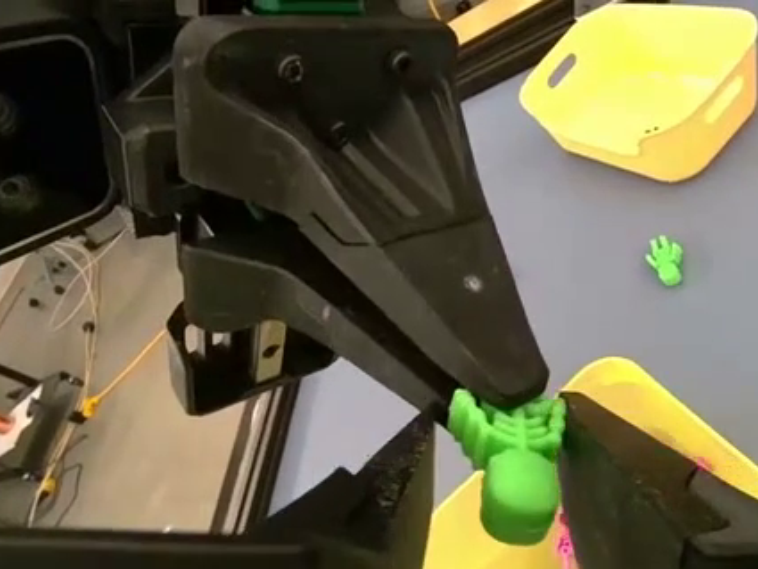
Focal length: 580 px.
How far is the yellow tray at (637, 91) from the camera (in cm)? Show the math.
True size ≈ 16.4 cm
Opposite edges: (523, 86), (757, 97)
Size in pixels = √((757 - 523)² + (97 - 86)²) = 234 px
Distance from the camera = focal length · true size / size in pixels = 580 · 16.4 / 234 = 40.6 cm
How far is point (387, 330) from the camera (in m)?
0.114
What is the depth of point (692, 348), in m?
0.327
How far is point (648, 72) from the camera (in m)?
0.451
